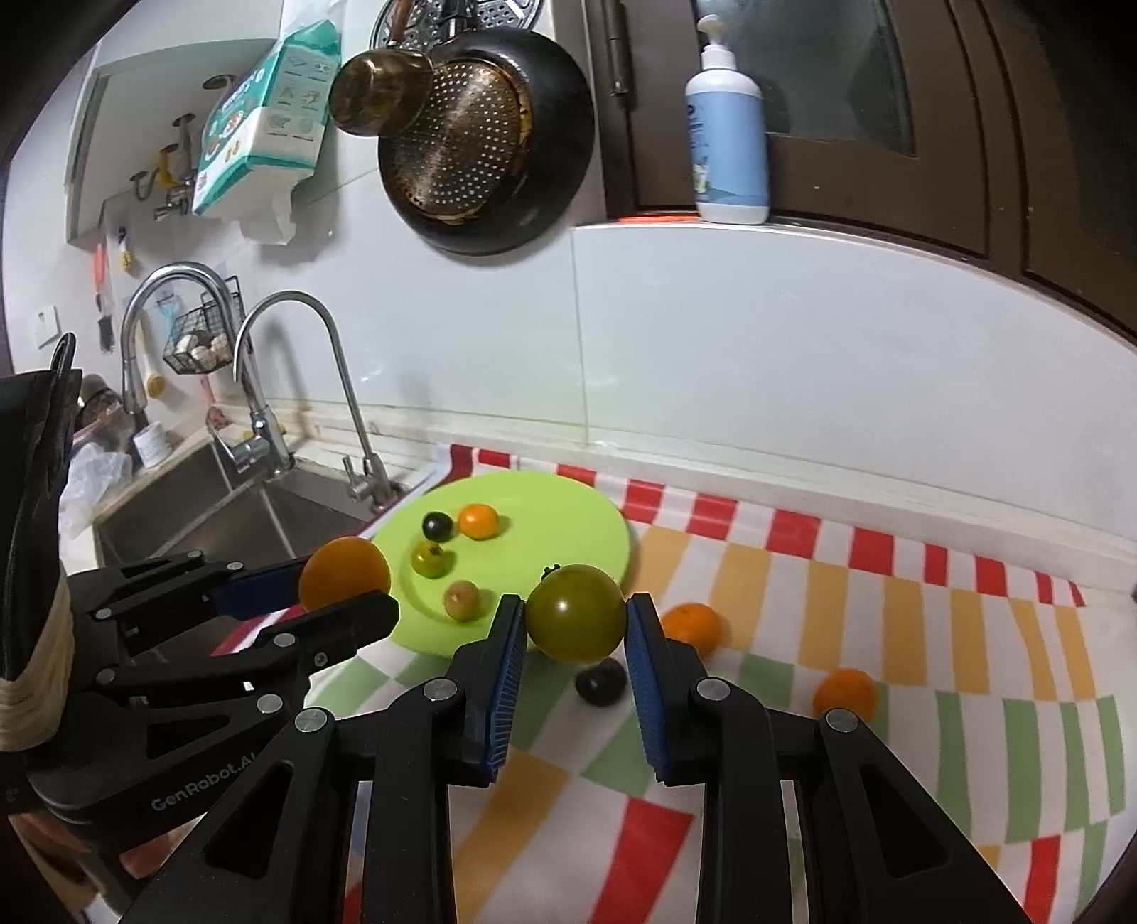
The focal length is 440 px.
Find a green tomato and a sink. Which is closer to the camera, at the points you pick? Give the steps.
Green tomato: pixel (578, 622), depth ≈ 11.0 cm
Sink: pixel (214, 512), depth ≈ 49.4 cm
Depths: 11.0 < 49.4
Closer: green tomato
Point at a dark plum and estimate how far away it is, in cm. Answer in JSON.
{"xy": [601, 683], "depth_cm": 22.8}
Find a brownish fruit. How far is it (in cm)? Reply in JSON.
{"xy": [462, 599], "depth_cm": 28.7}
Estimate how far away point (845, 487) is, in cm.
32.0
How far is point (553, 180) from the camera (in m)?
0.272
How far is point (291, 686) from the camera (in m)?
0.087
